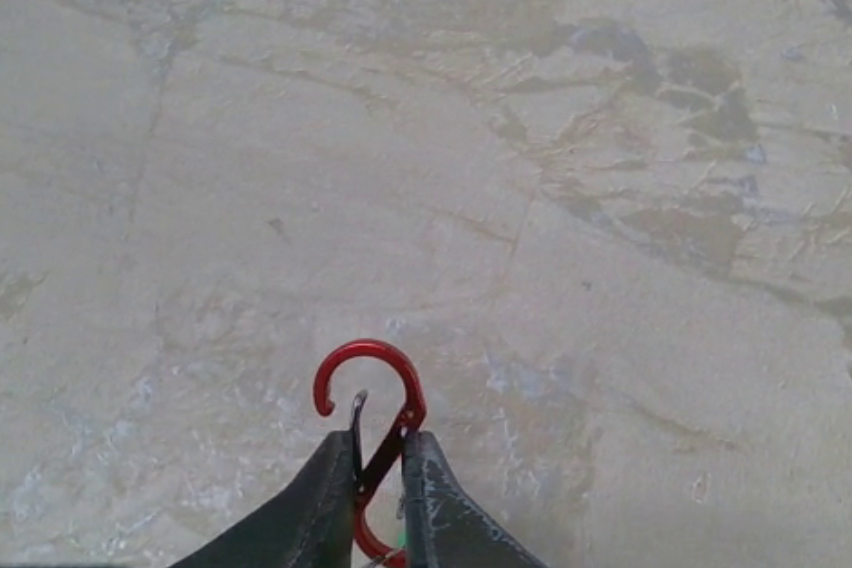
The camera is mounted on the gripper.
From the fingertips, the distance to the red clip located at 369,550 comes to 2.3 inches.
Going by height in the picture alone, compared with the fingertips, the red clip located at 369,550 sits lower.
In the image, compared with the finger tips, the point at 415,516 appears lower.
